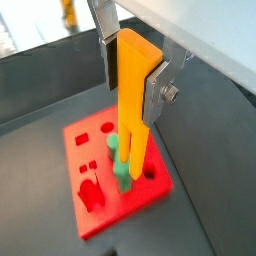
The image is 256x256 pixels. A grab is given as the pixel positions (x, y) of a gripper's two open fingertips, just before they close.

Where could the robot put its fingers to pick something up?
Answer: [[69, 195], [108, 180]]

